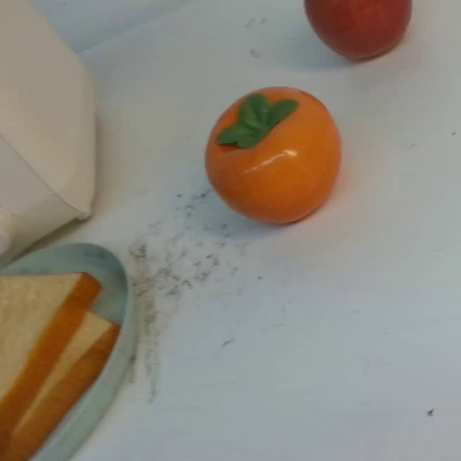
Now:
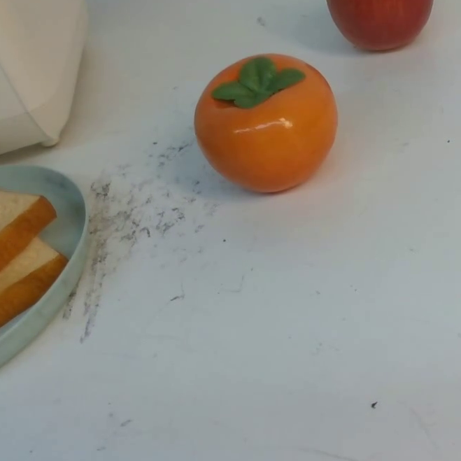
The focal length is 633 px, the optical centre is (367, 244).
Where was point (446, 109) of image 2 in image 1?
[446, 101]
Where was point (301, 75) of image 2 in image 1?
[295, 104]
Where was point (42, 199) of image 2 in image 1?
[84, 274]
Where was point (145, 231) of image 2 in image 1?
[186, 283]
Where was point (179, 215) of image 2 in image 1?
[214, 262]
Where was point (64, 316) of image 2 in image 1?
[130, 381]
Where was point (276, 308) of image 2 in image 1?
[320, 334]
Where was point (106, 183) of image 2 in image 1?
[142, 244]
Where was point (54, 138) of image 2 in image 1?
[86, 211]
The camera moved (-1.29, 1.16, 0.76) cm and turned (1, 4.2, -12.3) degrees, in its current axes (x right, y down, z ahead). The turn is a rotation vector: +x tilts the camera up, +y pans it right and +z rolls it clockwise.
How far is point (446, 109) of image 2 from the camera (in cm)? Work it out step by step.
Match in image 1: (446, 101)
Lens distortion: small
Without the rotation = (446, 101) rotated by (-1, -4.2, 12.3) degrees = (426, 129)
Disparity in x = 426 - 446 = -20 px
Pixels from centre = 426 - 367 = 59 px
Depth = (focal length * move right - pixels from centre * move ahead) / disparity = (633 * (-1.29) - 59 * 0.76) / (-20) = (-816.57 - 44.84) / (-20) = -861.41 / (-20) = 43.1 cm
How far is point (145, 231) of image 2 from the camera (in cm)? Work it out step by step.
Match in image 1: (186, 283)
Lens distortion: small
Without the rotation = (186, 283) rotated by (-1, -4.2, 12.3) degrees = (129, 250)
Disparity in y = 250 - 231 = 19 px
Pixels from centre = 250 - 244 = 6 px
Depth = (focal length * move down - pixels from centre * move ahead) / disparity = (633 * 1.16 - 6 * 0.76) / 19 = (734.28 - 4.56) / 19 = 729.72 / 19 = 38.4 cm
